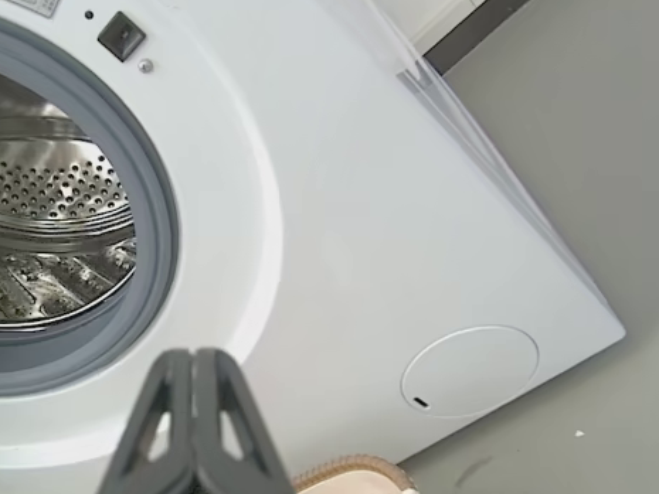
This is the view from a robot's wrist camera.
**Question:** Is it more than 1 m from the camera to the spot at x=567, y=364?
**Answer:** No

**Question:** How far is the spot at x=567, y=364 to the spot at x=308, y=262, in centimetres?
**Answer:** I get 26.1 cm.

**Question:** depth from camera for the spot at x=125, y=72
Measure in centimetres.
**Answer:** Depth: 43.6 cm.

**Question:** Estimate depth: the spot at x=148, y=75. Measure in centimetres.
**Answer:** Somewhere near 43.9 cm.

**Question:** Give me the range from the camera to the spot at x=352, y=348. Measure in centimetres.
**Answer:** Its depth is about 58.2 cm.

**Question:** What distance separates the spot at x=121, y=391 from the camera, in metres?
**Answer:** Depth: 0.591 m.

